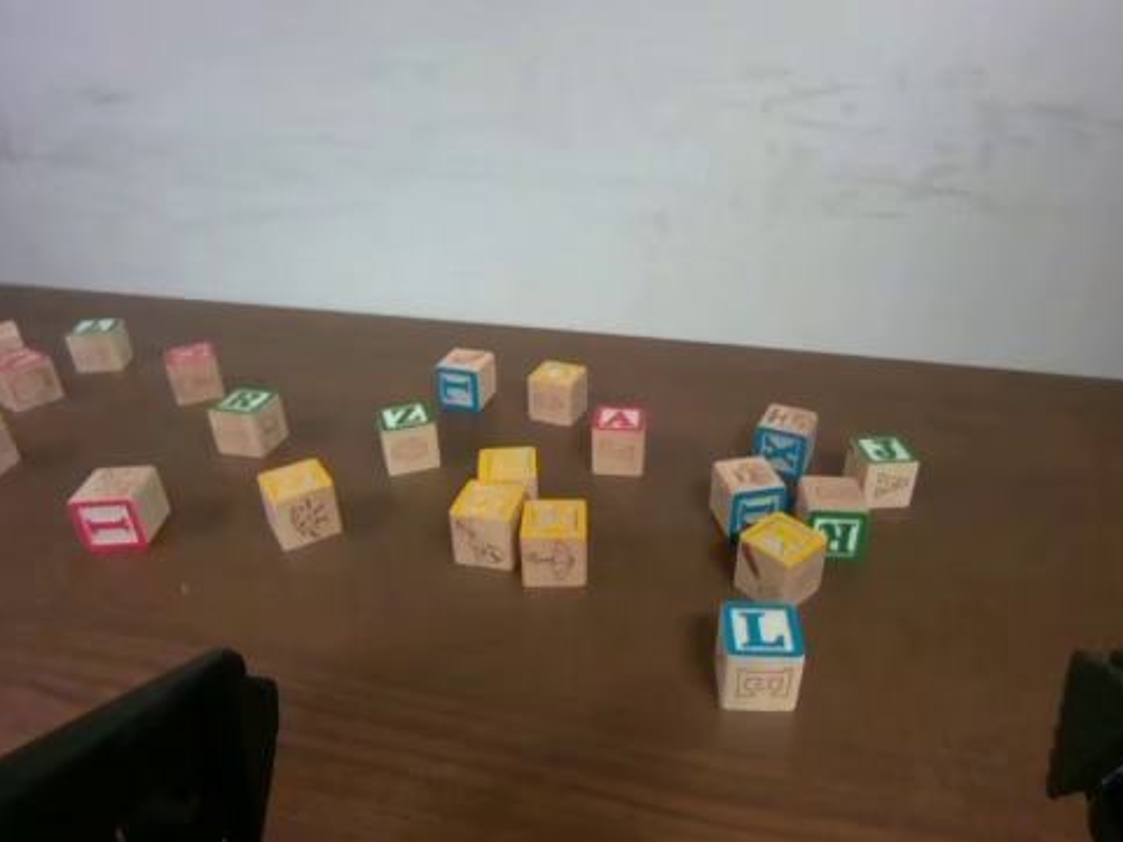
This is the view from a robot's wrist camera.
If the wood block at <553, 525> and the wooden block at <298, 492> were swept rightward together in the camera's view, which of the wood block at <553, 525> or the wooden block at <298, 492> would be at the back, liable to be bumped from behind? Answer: the wooden block
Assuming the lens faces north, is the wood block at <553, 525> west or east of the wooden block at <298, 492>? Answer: east
